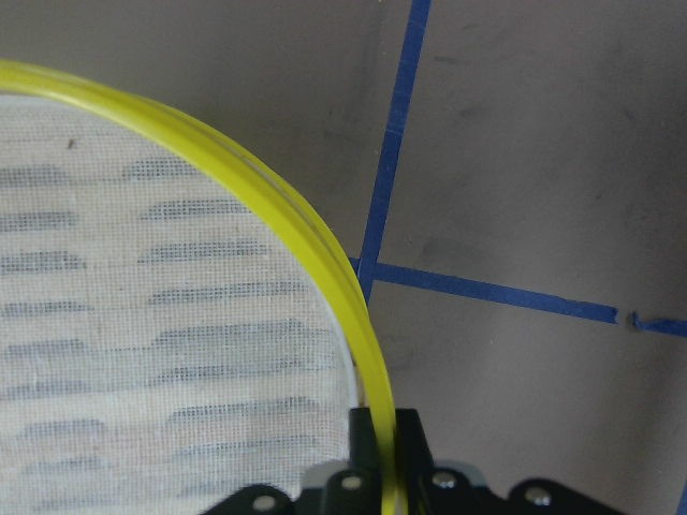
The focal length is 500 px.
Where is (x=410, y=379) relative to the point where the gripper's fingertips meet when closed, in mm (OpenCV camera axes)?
(25, 13, 132)

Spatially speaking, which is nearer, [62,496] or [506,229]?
[62,496]

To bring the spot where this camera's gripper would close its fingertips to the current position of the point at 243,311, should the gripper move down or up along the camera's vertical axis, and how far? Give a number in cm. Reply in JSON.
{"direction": "up", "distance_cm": 4.0}

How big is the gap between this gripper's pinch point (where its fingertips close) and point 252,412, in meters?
0.048

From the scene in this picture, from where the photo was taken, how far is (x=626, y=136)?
283mm

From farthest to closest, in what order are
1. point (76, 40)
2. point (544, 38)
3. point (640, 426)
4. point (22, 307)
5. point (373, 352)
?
point (640, 426)
point (544, 38)
point (76, 40)
point (22, 307)
point (373, 352)

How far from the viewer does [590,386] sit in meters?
0.303

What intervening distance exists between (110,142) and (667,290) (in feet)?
1.010

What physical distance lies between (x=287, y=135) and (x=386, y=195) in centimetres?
6.3

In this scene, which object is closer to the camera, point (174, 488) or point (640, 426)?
point (174, 488)

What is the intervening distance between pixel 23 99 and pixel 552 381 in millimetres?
294

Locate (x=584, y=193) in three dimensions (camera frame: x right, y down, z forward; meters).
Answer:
(0.135, -0.035, 0.285)

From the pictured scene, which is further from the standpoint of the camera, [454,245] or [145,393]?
[454,245]

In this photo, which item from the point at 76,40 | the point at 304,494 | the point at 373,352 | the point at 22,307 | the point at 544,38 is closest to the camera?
the point at 304,494

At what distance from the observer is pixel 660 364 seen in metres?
0.305

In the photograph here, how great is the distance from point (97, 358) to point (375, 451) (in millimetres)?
101

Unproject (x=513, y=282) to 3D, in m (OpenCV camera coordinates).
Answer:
(0.095, 0.017, 0.289)

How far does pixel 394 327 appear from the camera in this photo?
0.938 ft

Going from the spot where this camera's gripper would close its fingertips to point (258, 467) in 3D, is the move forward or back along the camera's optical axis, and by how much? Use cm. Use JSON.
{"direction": "forward", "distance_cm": 1.9}

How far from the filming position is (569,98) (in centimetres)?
27.7

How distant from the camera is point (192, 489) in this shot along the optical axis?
17.8cm

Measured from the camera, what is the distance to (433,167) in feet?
0.902

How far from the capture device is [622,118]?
28.1cm

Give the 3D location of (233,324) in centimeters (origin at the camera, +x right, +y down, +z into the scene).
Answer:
(-4.0, 2.4, 17.1)

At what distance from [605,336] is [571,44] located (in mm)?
170

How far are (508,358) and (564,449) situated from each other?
0.233 feet

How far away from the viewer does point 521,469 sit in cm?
30.6
